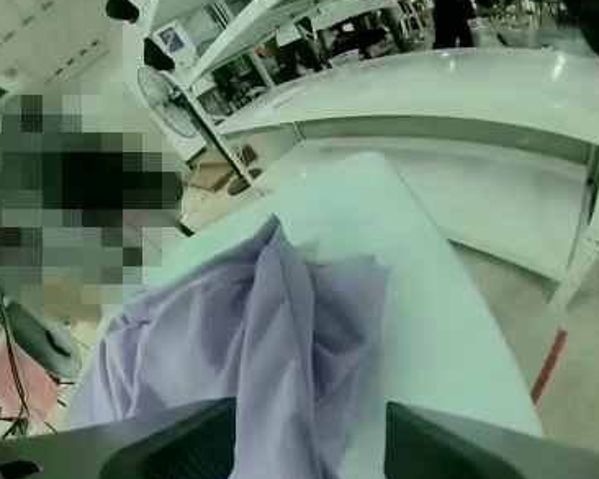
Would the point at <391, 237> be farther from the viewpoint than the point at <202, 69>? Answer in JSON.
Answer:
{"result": false}
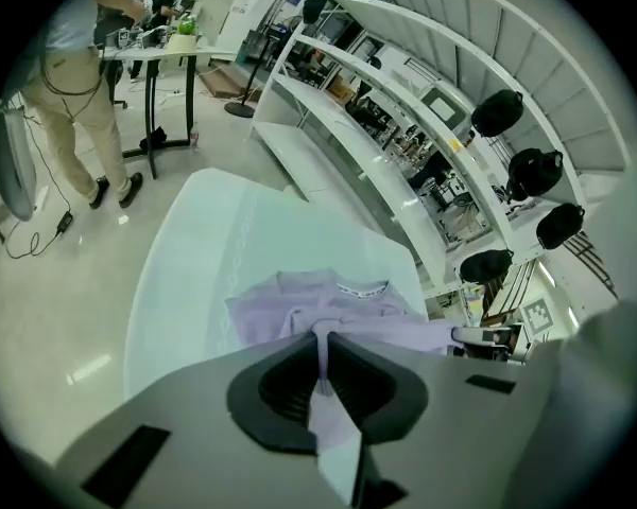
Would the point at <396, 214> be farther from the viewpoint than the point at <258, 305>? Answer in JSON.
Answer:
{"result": true}
